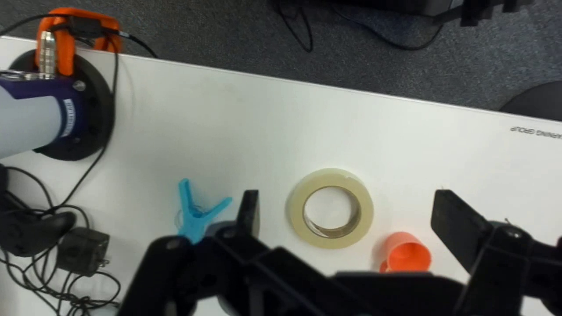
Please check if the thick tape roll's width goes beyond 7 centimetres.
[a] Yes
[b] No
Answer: [a] Yes
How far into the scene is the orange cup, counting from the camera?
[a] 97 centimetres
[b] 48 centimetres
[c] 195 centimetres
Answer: [b] 48 centimetres
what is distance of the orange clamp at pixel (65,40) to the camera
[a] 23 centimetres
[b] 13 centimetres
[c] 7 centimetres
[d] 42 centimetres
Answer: [d] 42 centimetres
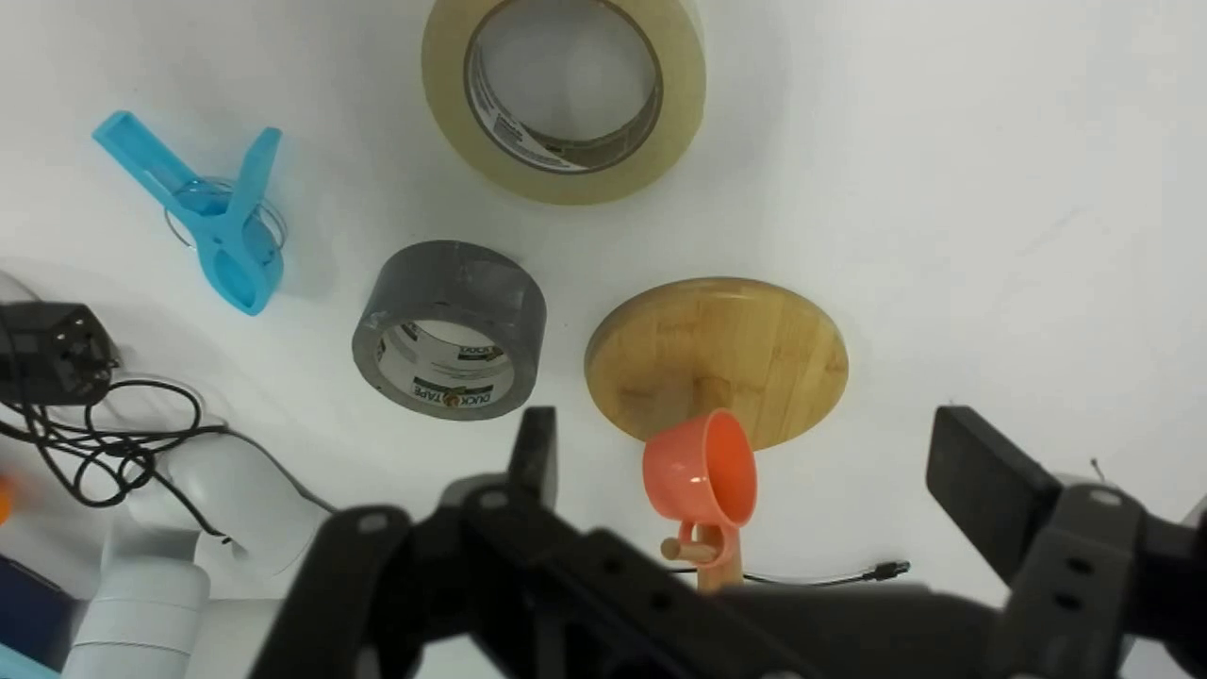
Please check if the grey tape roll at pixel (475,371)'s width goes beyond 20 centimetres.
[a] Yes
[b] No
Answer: [b] No
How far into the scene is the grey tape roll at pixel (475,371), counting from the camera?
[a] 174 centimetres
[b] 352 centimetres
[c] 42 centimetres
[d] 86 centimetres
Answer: [c] 42 centimetres
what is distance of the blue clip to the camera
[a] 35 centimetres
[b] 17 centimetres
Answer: [a] 35 centimetres
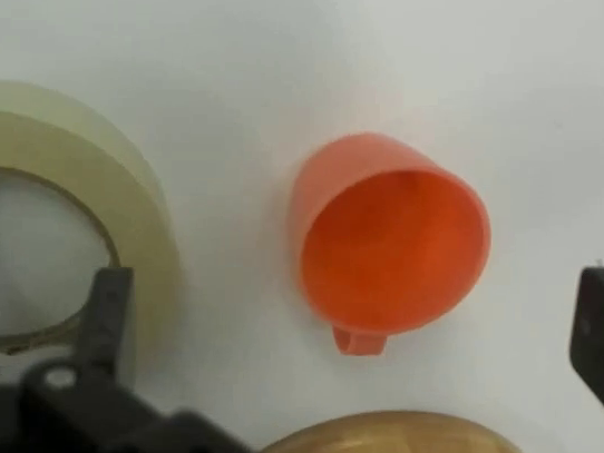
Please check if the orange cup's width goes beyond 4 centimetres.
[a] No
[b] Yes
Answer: [b] Yes
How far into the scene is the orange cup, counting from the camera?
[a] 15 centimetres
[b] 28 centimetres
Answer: [b] 28 centimetres
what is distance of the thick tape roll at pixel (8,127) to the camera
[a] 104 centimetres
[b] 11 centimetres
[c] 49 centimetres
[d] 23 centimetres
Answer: [d] 23 centimetres
